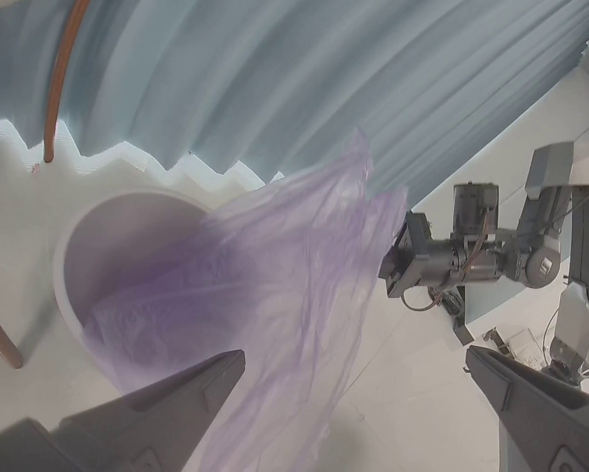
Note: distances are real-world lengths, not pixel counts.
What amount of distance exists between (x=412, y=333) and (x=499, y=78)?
61.04 inches

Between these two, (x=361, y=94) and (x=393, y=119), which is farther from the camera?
(x=393, y=119)

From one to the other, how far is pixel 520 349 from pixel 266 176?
2718 millimetres

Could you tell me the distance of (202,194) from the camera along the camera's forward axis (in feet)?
2.266

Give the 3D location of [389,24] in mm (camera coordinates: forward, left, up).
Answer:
(527, -246, 643)

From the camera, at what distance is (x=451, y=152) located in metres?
1.565

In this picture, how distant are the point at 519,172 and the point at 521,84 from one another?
1.020m

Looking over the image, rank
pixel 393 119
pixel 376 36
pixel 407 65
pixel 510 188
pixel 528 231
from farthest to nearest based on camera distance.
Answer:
pixel 510 188 → pixel 393 119 → pixel 407 65 → pixel 376 36 → pixel 528 231

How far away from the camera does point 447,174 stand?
6.716ft

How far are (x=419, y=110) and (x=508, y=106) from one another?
1.230m

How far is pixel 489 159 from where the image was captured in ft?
6.066

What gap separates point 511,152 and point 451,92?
162.1cm

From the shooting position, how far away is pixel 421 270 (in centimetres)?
22.6

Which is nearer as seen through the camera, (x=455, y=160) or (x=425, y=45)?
(x=425, y=45)

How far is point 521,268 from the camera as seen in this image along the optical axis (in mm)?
200

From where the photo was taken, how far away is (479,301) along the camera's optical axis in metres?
1.332

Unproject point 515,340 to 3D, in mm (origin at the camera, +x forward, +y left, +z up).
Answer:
(1626, -2198, -1108)

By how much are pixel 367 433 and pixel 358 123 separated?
1015 millimetres

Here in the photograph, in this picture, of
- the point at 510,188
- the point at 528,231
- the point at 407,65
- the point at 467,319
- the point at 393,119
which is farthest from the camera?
the point at 510,188

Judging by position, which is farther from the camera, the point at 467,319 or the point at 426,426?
the point at 467,319

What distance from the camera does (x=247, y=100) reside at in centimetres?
60.5

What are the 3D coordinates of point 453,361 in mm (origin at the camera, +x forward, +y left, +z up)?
(1004, -833, -703)

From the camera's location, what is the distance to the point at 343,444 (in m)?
0.430
